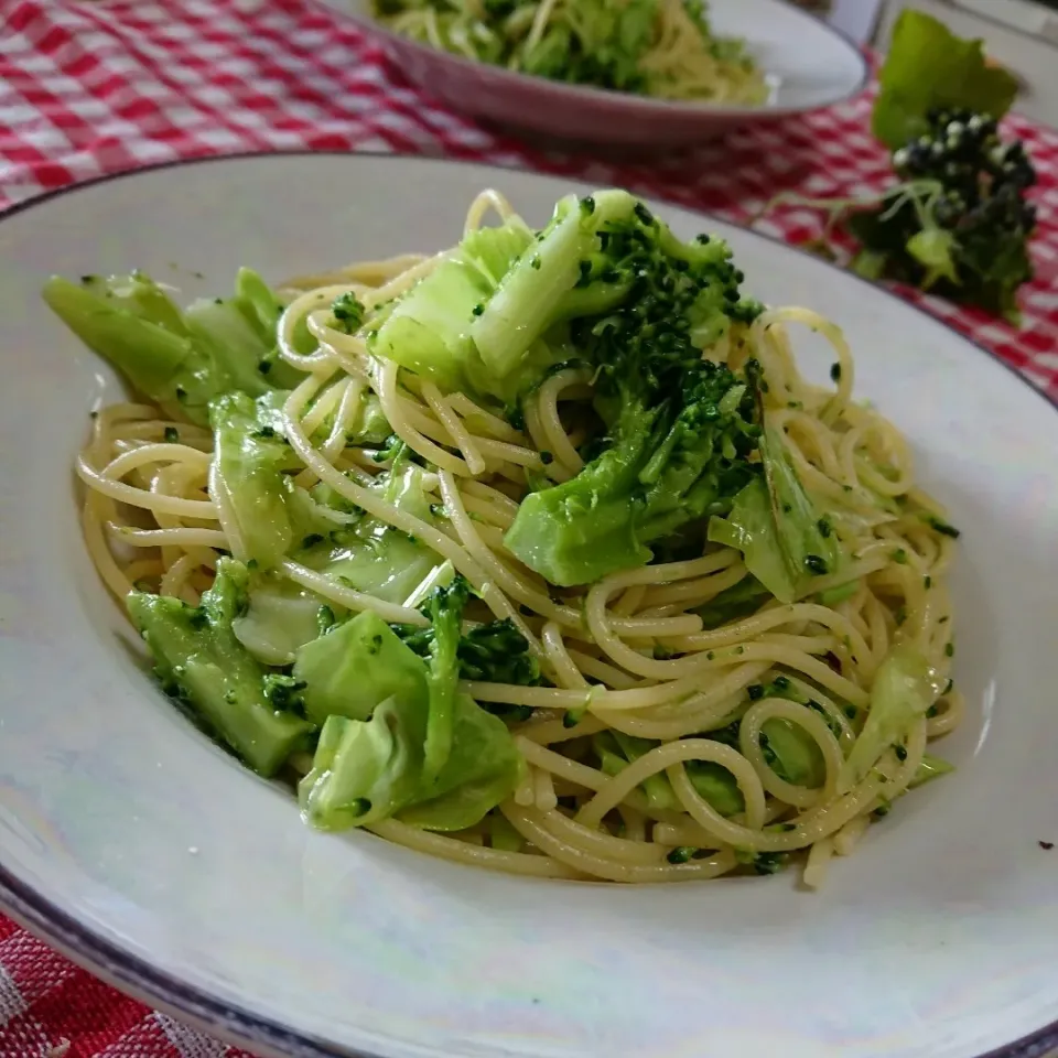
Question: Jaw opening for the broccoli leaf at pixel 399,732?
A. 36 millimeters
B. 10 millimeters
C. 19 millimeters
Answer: A

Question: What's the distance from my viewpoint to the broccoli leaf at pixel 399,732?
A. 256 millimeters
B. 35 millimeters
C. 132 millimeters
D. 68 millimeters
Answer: A

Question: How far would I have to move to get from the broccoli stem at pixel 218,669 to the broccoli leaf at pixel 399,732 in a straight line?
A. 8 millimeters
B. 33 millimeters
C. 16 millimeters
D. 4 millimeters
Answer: B

